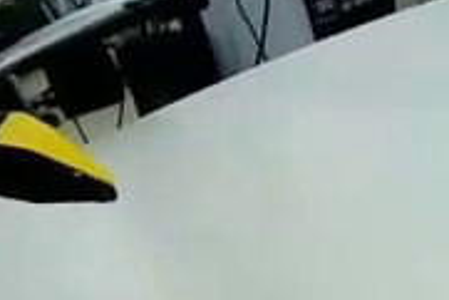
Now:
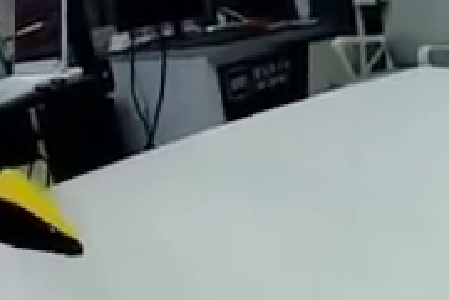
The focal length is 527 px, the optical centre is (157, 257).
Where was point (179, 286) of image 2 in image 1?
[353, 206]
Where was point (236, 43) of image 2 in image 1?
out of view
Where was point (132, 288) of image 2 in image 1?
[292, 213]
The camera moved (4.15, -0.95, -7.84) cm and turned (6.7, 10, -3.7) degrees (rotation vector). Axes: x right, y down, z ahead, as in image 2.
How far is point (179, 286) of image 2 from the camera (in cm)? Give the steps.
Same point in image 1: (353, 206)
Lens distortion: too large to triangulate
Depth ≈ 36.0 cm
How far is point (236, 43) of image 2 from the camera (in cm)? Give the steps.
Same point in image 1: out of view, so can't triangulate
Depth ≈ 200.9 cm
